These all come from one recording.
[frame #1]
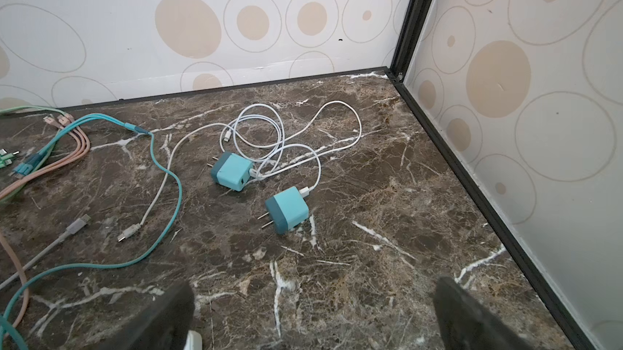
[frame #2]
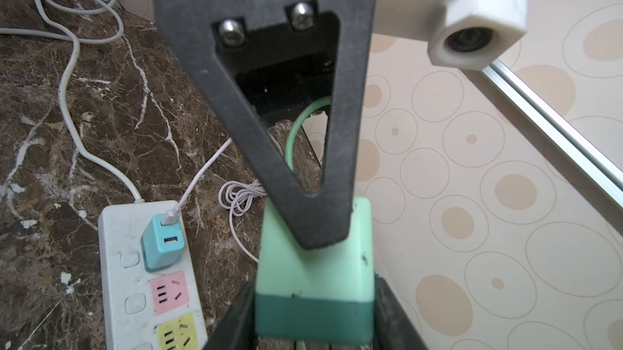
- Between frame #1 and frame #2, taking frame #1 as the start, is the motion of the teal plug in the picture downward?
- Yes.
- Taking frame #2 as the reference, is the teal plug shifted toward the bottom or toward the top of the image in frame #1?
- Toward the top.
